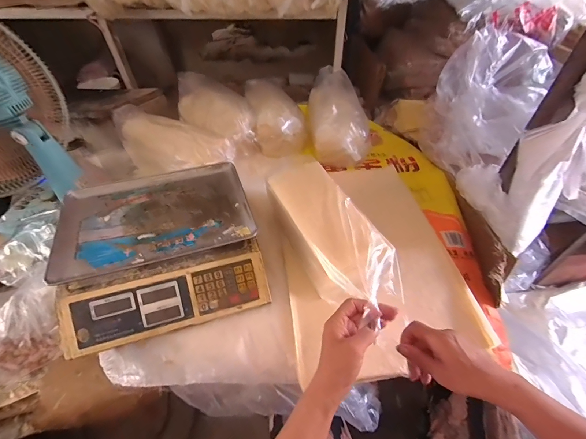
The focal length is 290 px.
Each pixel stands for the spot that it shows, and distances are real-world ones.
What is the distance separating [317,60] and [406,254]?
1172 mm

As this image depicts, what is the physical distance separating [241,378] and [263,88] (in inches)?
32.20

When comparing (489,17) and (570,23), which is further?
(570,23)

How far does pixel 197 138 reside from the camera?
68.1 cm

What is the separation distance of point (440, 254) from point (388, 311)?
277mm

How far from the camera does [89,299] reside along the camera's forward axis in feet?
1.517

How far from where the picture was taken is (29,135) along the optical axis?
0.610m

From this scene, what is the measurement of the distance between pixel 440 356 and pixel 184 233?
44.3 centimetres

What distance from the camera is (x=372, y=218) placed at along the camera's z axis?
64.2cm

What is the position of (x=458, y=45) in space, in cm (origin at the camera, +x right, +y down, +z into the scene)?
(55.1, -57.8, 95.2)

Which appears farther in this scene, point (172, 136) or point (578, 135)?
point (172, 136)

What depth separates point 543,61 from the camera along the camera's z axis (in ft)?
2.763

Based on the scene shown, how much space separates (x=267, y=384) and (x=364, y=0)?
4.621 ft

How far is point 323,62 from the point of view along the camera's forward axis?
1.386 m

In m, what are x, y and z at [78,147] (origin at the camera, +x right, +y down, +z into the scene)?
(-0.660, -0.220, 0.879)

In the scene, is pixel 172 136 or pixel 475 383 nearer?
pixel 475 383

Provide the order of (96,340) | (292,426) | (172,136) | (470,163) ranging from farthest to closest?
(470,163), (172,136), (96,340), (292,426)

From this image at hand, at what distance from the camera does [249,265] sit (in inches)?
20.55

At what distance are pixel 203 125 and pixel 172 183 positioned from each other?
0.734ft

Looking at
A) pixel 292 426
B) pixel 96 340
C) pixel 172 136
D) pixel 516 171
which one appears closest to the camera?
pixel 292 426

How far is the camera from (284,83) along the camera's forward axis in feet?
4.730

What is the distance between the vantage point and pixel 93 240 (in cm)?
50.6

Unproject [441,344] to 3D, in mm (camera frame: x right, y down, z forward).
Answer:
(186, 157, 360)
